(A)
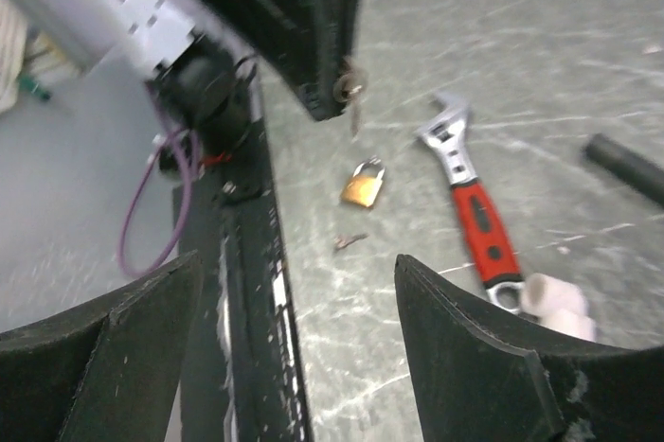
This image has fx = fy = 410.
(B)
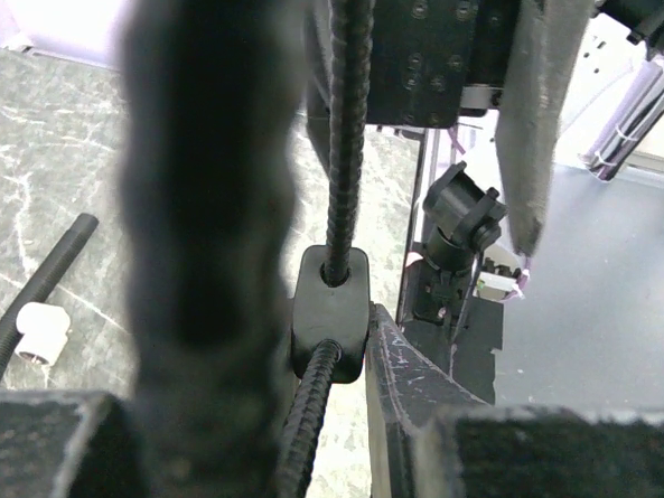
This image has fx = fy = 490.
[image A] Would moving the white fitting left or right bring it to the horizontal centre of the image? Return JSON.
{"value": "left"}
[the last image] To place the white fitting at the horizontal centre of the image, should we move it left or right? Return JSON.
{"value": "right"}
